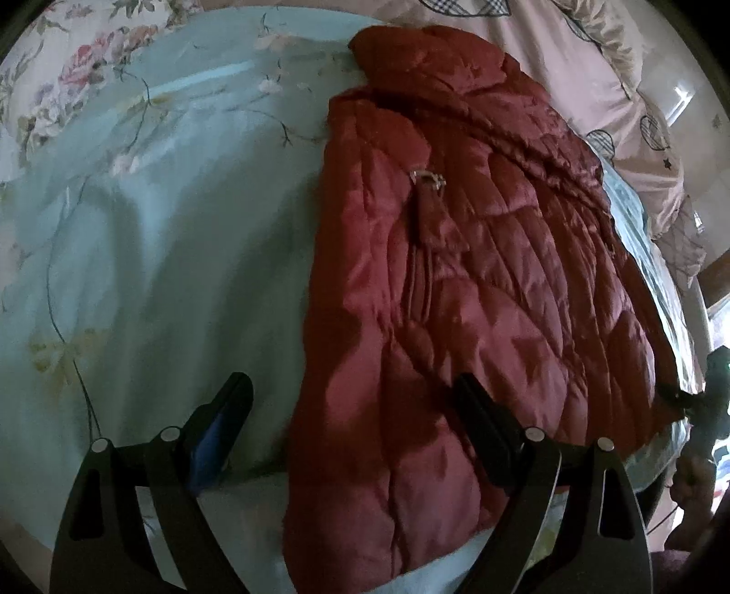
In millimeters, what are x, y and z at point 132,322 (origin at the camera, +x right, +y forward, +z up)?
(-125, 125, -13)

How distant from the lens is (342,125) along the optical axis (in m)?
0.192

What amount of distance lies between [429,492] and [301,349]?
9.5 cm

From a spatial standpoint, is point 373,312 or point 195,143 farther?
point 195,143

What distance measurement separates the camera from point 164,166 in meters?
0.164

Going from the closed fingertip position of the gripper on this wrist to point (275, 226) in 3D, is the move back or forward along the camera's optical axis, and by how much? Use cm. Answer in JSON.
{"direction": "forward", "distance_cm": 4.4}

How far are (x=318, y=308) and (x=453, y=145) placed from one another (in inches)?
8.53

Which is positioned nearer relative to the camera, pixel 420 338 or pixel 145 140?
pixel 420 338

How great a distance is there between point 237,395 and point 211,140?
0.674ft

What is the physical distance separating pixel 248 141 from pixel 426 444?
0.800 feet

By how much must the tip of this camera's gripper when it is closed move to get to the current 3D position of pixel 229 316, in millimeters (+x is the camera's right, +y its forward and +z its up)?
(-67, 13, 25)

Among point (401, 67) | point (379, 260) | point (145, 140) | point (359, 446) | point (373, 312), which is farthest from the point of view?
point (401, 67)

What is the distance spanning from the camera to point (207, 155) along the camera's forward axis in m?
0.181

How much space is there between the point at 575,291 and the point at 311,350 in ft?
0.864

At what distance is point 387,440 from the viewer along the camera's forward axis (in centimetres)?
9.6

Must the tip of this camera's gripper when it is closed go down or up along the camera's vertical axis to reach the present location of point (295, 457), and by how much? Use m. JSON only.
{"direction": "down", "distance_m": 0.024}

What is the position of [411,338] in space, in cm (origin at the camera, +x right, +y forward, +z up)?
(2.8, 12.9, -1.8)

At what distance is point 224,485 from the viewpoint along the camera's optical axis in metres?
0.107

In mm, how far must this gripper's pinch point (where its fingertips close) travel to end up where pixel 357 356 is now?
32

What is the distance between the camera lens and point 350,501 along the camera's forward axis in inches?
3.05

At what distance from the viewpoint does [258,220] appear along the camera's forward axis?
0.567 ft

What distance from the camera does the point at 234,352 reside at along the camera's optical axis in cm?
13.7

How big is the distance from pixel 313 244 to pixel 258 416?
0.108m

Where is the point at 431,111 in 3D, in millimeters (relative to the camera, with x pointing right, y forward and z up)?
(77, 222, 182)

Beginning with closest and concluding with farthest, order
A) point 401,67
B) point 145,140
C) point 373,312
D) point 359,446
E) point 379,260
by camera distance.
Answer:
point 359,446 < point 373,312 < point 379,260 < point 145,140 < point 401,67

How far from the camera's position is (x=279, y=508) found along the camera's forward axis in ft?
0.355

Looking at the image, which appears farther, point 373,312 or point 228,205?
point 228,205
